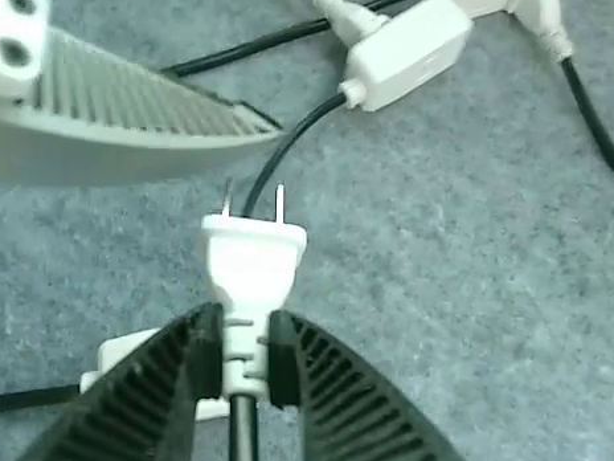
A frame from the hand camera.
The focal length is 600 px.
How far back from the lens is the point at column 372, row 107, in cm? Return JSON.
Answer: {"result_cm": 24.0}
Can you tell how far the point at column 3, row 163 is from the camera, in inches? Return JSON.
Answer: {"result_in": 4.0}
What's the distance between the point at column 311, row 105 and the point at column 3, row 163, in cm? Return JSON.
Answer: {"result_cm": 15.7}
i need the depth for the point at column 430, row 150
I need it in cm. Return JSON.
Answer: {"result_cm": 24.1}
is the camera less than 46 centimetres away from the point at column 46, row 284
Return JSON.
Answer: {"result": true}
